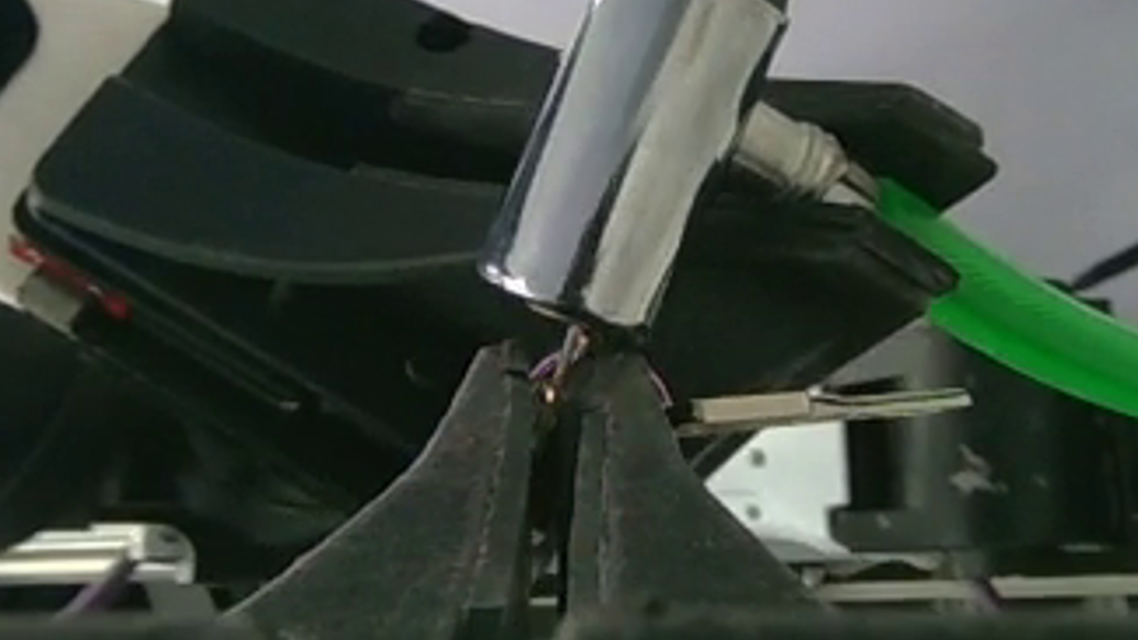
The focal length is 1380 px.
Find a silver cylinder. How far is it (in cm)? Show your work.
Location: (649, 96)
Edge pixels: (547, 106), (707, 176)
Apparent size = √((707 - 547)² + (176 - 106)²) = 175 px
Actual size ≈ 1.8 cm
Depth = focal length × actual size / apparent size = 1380 × 1.8 / 175 = 14.2 cm
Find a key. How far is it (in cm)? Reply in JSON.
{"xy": [712, 417], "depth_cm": 18.2}
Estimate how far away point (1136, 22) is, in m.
0.656
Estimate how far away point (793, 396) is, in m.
0.175
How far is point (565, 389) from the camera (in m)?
0.128
